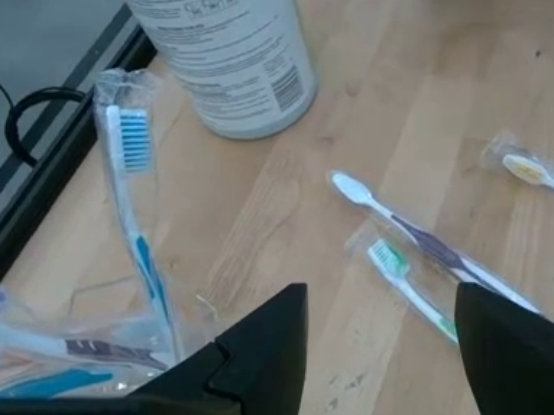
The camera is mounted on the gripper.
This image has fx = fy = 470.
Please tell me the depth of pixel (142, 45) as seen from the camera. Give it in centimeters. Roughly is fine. Somewhere near 45cm.
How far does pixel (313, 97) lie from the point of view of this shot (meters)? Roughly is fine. Its depth is about 0.38m.
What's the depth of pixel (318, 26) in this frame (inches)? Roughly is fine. It's 17in away.
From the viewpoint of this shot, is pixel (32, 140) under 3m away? Yes.
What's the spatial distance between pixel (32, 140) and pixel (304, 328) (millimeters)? Just about 1685mm.
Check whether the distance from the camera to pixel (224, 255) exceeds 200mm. Yes.
